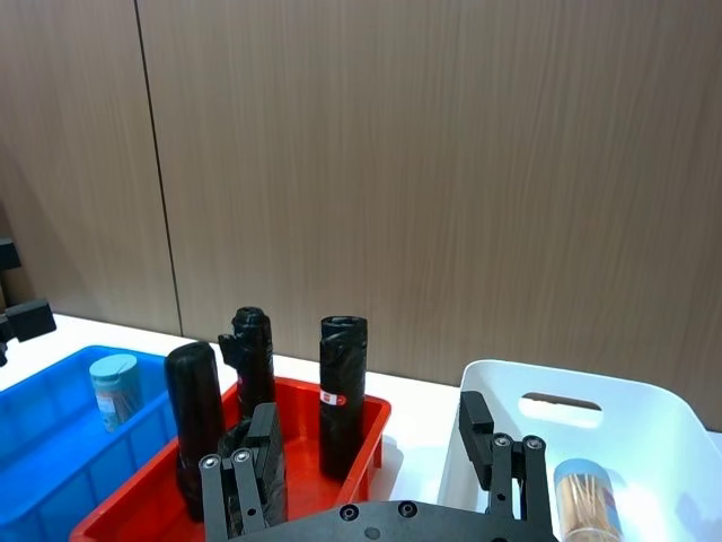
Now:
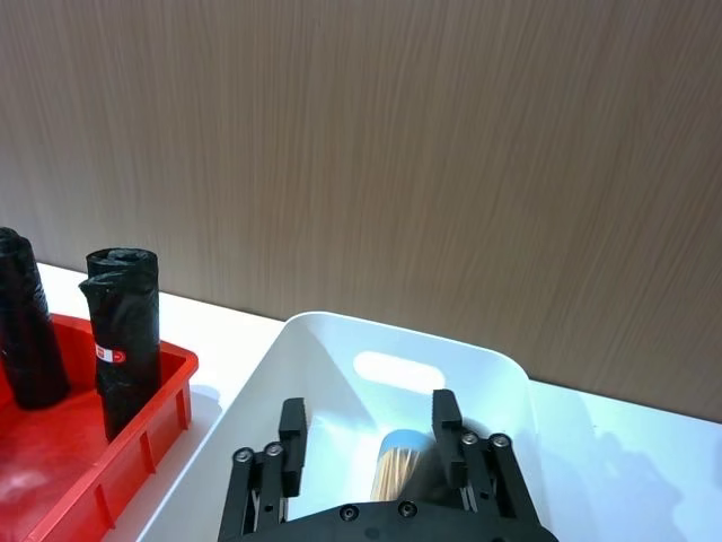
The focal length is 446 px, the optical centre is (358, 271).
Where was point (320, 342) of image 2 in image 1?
[490, 386]
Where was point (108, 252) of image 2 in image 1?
[332, 318]
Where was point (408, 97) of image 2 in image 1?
[536, 187]
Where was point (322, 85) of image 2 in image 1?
[464, 185]
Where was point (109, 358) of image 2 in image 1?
[334, 401]
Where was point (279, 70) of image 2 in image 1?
[429, 177]
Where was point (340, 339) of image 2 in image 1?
[507, 382]
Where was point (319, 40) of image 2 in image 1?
[462, 153]
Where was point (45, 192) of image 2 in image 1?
[230, 285]
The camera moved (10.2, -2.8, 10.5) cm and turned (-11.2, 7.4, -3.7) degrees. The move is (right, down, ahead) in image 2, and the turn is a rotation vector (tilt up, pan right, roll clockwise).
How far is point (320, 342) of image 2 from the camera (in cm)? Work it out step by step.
In image 1: (490, 386)
Lens distortion: small
Without the rotation = (490, 386) rotated by (11.2, -7.4, 3.7) degrees = (422, 300)
Parallax in x = 422 - 320 = 102 px
Pixels from centre = 422 - 358 = 64 px
Depth = (focal length · move right - pixels from centre · move ahead) / parallax = (446 · 10.2 - 64 · 10.5) / 102 = (4549.2 - 672) / 102 = 3877.2 / 102 = 38.0 cm
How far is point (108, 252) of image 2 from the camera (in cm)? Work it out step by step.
In image 1: (332, 318)
Lens distortion: small
Without the rotation = (332, 318) rotated by (11.2, -7.4, 3.7) degrees = (273, 227)
Parallax in x = 273 - 108 = 165 px
Pixels from centre = 273 - 358 = -85 px
Depth = (focal length · move right - pixels from centre · move ahead) / parallax = (446 · 10.2 - (-85) · 10.5) / 165 = (4549.2 - (-892.5)) / 165 = 5441.7 / 165 = 33.0 cm
